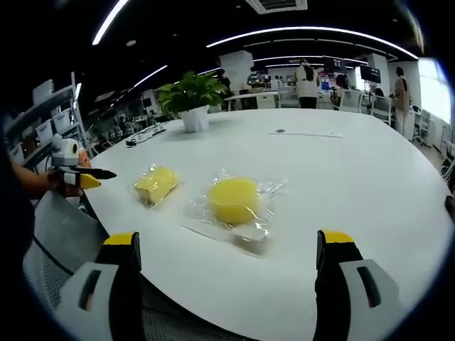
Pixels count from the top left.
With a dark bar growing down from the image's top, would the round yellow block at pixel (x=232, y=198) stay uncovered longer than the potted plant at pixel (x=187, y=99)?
Yes.

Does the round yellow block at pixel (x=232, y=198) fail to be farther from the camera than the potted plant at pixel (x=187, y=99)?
Yes.

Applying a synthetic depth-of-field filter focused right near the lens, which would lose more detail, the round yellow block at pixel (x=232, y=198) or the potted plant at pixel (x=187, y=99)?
The potted plant.

